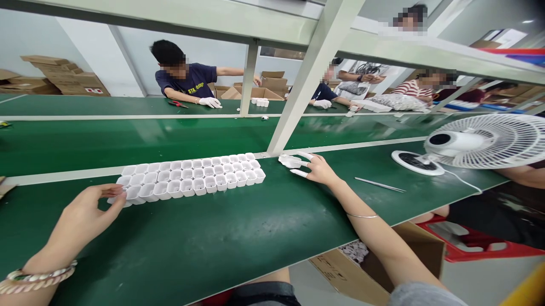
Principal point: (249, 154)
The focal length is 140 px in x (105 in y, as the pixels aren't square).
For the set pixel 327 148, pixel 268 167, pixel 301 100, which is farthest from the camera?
pixel 327 148

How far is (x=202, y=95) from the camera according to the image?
43.57 inches

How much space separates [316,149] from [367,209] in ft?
0.945

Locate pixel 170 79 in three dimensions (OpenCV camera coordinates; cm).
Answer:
(-49.8, -62.9, 85.7)

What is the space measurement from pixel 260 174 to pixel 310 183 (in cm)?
17.2

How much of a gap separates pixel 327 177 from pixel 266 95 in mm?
1542

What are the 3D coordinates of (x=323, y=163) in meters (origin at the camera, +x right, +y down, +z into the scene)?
(0.222, 0.040, 0.403)

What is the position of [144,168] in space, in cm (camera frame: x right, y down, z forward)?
(-28.3, 5.4, 36.5)

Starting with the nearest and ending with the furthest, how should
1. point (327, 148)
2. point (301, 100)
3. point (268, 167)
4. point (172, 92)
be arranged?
point (301, 100) → point (268, 167) → point (327, 148) → point (172, 92)

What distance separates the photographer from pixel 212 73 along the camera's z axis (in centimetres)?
104.4

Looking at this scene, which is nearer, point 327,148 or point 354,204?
point 354,204

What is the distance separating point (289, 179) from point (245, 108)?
1.858 ft

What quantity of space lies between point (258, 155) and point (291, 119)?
0.216 metres

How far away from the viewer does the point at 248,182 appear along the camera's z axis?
1.326 ft

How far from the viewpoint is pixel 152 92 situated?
8.964 feet

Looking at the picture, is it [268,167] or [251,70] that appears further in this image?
[251,70]

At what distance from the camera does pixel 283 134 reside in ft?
1.379

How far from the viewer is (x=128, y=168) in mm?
362

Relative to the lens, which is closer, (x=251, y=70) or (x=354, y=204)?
(x=354, y=204)

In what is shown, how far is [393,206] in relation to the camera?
1.336ft

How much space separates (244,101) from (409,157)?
856 millimetres

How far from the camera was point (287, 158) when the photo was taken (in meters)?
0.466

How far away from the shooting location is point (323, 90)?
1355 millimetres
